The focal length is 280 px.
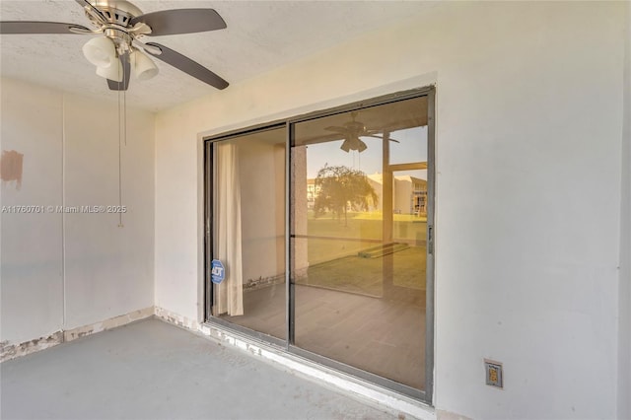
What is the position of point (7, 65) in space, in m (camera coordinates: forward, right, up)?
(2.28, -2.50, 1.17)

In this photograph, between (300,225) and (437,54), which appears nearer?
(437,54)

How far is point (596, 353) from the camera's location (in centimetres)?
133

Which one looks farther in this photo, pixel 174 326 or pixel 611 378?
pixel 174 326

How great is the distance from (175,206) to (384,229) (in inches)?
95.3

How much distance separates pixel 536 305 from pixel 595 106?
1.00 m

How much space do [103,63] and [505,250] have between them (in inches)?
92.0

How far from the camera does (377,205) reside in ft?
9.92

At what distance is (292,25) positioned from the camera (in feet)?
6.02

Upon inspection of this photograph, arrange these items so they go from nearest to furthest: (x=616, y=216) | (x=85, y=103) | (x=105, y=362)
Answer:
(x=616, y=216), (x=105, y=362), (x=85, y=103)

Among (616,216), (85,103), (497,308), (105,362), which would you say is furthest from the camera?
(85,103)

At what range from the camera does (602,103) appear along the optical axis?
1.31 metres

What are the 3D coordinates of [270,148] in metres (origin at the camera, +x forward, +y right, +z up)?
(3.07, -0.49, 0.67)

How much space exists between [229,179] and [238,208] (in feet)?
1.14

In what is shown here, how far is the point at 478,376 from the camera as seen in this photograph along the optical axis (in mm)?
1590

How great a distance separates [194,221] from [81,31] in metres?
2.02

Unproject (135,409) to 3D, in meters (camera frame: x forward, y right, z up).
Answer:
(1.91, -1.22, -1.35)

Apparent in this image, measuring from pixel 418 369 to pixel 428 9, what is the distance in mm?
2447

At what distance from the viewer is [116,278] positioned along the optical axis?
3232 mm

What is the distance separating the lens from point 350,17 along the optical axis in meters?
1.76

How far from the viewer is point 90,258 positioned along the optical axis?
3020 millimetres

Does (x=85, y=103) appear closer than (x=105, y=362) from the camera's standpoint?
No

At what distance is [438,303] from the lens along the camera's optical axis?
172 cm
